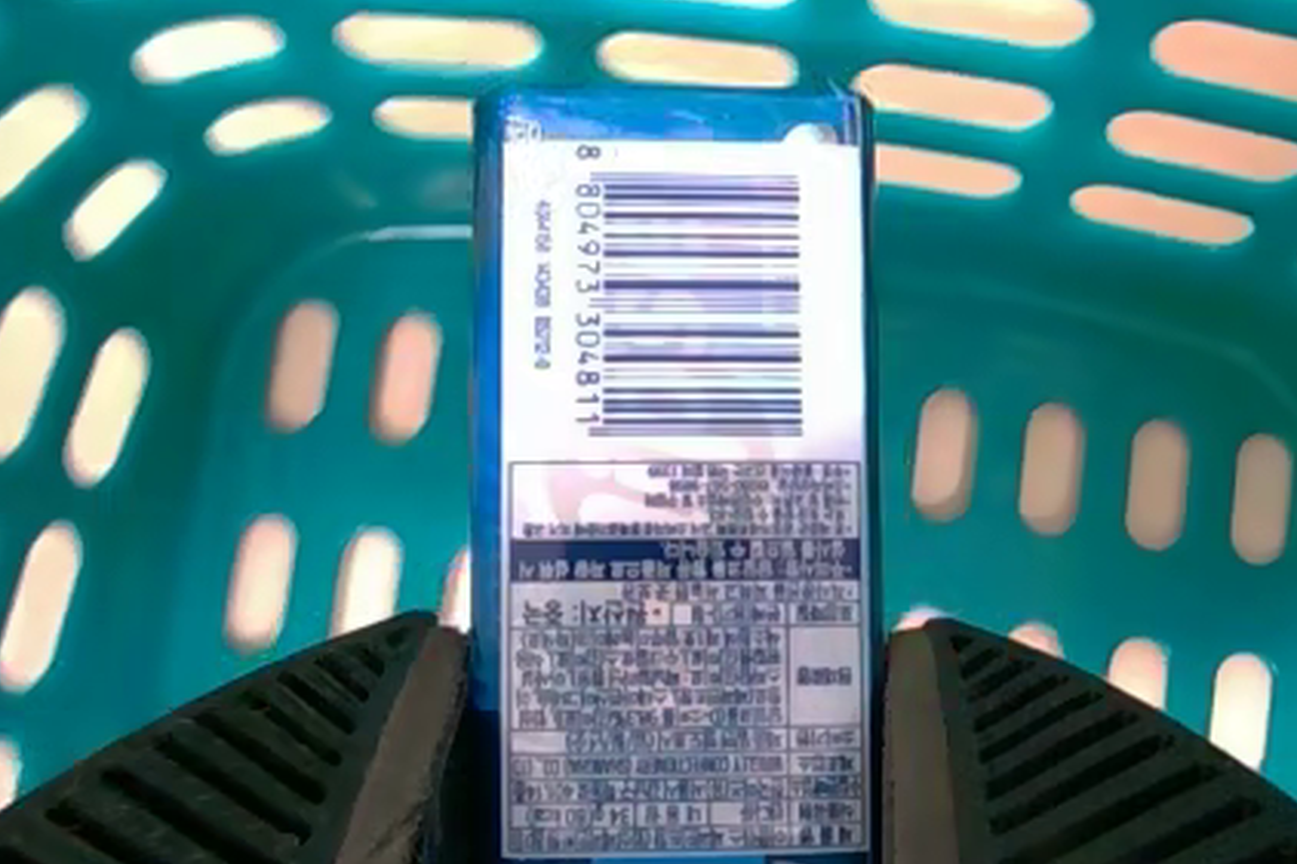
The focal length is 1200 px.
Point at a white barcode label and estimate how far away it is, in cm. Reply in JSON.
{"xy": [677, 441], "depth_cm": 11.7}
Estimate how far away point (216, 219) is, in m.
0.186
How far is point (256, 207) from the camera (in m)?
0.188
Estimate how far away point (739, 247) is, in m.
0.117
